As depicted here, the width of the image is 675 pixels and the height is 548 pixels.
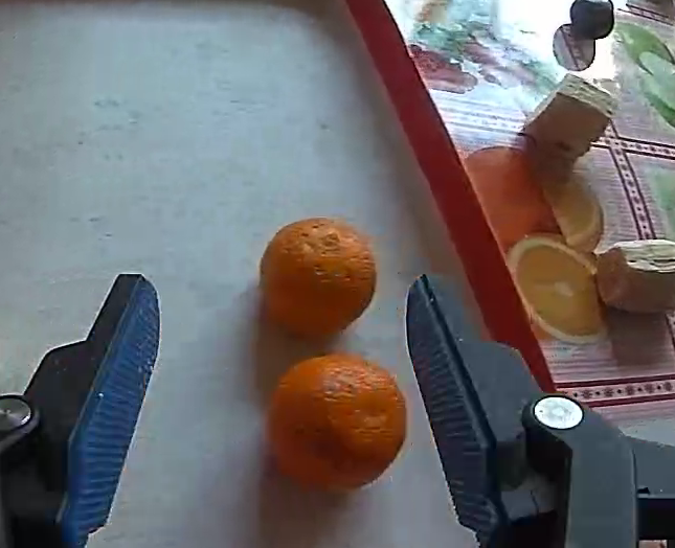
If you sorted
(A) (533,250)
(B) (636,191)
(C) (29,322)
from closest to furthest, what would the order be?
1. (C) (29,322)
2. (A) (533,250)
3. (B) (636,191)

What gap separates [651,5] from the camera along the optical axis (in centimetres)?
37.0

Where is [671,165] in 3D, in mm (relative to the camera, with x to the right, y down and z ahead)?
(166, -45, 287)

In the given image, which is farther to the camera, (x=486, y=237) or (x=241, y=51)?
(x=241, y=51)

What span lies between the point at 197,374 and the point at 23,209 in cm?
7.9

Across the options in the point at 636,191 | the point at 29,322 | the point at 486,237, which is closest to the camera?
the point at 29,322

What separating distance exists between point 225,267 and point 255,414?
0.162ft

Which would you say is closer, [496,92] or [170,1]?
[170,1]

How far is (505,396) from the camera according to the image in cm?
8.8

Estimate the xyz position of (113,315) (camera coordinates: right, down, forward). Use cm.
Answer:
(-3.7, 0.8, 10.5)

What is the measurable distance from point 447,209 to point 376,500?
10.1 centimetres

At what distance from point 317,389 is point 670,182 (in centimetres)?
21.6

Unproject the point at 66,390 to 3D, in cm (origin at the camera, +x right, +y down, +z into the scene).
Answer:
(-3.7, 1.8, 8.4)

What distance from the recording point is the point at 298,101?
246 mm

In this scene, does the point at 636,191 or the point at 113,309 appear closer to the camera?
the point at 113,309

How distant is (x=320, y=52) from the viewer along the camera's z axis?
26.3cm

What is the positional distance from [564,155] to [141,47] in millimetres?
187

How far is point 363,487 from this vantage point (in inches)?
7.02

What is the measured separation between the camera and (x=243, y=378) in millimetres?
186

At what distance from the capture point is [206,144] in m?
0.225

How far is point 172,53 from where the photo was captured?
24.2 centimetres

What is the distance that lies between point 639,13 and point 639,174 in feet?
0.504

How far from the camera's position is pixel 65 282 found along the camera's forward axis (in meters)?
0.186
